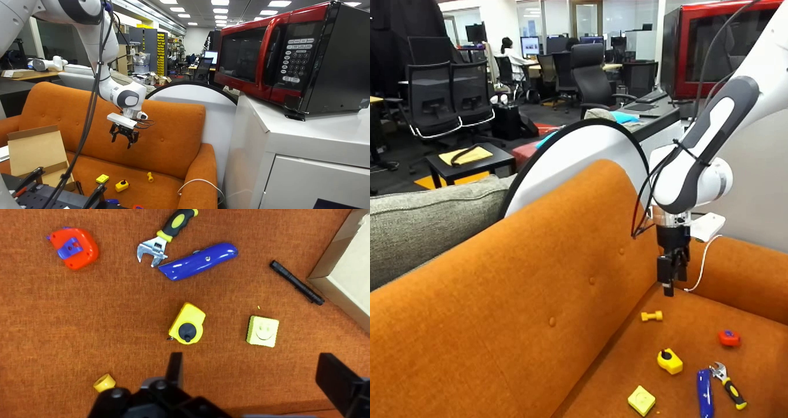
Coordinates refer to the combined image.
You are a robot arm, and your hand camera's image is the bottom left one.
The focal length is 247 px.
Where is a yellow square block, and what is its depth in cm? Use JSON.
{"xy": [263, 331], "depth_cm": 44.6}
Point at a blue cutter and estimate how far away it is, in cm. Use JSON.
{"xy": [199, 261], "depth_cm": 40.8}
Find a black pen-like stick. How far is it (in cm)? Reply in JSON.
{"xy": [296, 282], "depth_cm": 45.6}
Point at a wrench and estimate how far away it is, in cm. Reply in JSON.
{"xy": [164, 238], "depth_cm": 39.5}
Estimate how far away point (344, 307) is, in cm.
47.5
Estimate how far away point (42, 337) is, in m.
0.385
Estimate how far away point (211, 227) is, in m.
0.424
